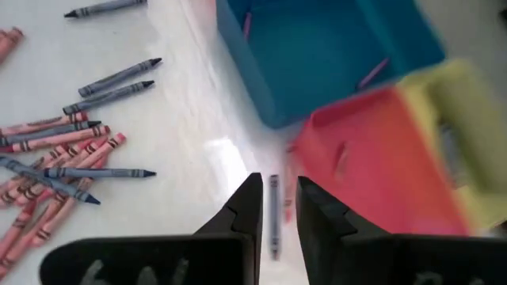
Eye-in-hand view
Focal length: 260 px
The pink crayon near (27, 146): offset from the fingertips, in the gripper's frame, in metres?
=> 0.222 metres left, 0.029 metres down and 0.122 metres forward
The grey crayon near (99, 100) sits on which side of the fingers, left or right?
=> left
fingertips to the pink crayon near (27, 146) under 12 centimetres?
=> no
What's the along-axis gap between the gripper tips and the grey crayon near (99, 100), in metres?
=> around 0.166 metres
